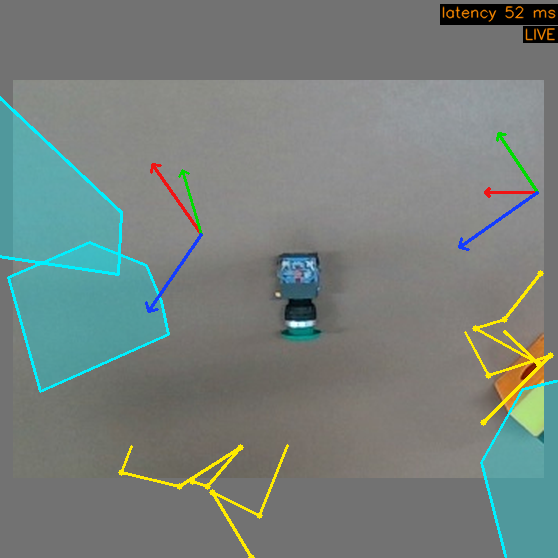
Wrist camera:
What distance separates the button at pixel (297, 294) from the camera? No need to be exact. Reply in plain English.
Maybe 55 centimeters.
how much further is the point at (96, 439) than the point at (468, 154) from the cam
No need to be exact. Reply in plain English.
Approximately 11 centimeters.
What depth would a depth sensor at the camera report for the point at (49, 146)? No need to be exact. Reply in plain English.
Close to 58 centimeters.
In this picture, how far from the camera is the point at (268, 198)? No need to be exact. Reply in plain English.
About 56 centimeters from the camera.
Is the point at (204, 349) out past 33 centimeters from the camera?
Yes
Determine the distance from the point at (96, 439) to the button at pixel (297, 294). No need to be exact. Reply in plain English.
Approximately 26 centimeters.
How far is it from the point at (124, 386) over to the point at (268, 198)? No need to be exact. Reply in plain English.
roughly 24 centimeters
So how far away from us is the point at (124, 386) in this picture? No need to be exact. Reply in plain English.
Close to 62 centimeters.
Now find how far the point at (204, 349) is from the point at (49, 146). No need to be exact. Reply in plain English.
Around 23 centimeters, point to point.
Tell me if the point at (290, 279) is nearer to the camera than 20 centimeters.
No
